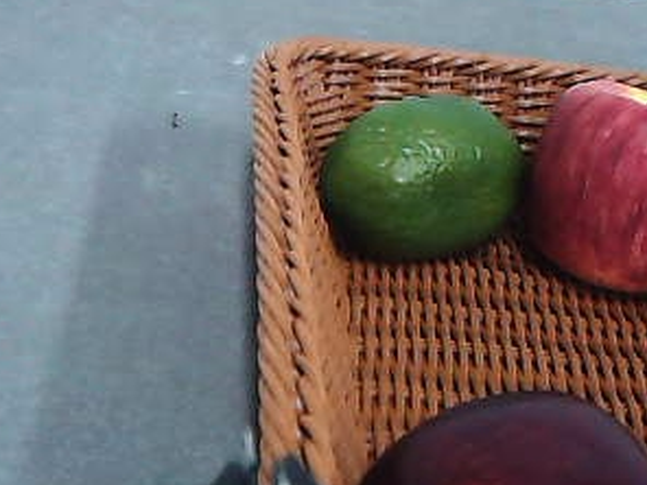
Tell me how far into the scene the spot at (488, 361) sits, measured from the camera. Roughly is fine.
About 0.33 meters.
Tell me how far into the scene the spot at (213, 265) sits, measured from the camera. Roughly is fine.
About 0.37 meters.
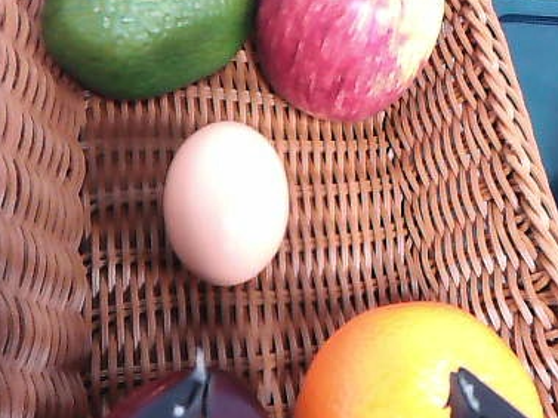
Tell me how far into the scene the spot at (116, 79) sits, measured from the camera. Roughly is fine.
About 0.25 meters.
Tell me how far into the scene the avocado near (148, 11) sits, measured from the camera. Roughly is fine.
About 0.24 meters.
